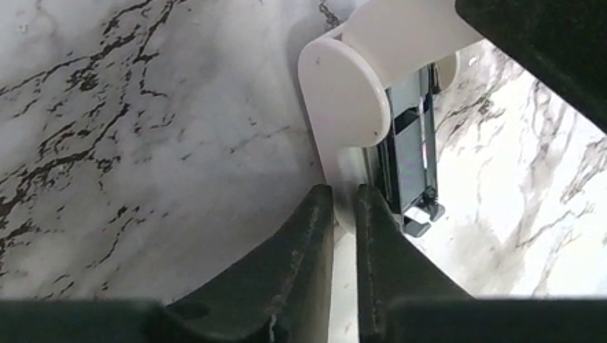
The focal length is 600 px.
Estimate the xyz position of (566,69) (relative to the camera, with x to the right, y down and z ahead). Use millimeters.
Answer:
(36, -14, 76)

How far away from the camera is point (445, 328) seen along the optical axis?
0.033m

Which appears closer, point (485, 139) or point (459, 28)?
point (459, 28)

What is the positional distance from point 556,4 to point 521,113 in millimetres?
137

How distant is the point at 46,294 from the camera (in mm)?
122

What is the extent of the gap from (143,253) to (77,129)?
31mm

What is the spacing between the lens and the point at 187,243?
0.450ft

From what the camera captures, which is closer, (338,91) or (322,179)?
(338,91)

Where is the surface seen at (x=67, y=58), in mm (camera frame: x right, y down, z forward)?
(-42, -20, 110)

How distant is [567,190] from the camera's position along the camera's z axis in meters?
0.238

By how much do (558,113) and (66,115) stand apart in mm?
174

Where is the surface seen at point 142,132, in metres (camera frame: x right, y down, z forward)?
(-0.032, -0.008, 0.123)

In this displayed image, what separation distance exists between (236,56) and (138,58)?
0.071ft

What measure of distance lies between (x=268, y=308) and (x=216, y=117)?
0.208 ft

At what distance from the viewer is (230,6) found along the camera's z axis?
0.410 ft

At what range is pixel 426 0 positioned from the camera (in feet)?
0.329

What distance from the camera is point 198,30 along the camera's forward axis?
12.3 cm

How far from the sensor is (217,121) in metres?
0.132

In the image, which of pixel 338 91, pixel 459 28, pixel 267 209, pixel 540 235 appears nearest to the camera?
pixel 459 28

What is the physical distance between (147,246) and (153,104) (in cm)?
3.1

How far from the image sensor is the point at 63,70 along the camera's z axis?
11.1 centimetres

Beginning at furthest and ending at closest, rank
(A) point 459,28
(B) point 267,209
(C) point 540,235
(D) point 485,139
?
(C) point 540,235, (D) point 485,139, (B) point 267,209, (A) point 459,28

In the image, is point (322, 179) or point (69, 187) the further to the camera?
point (322, 179)
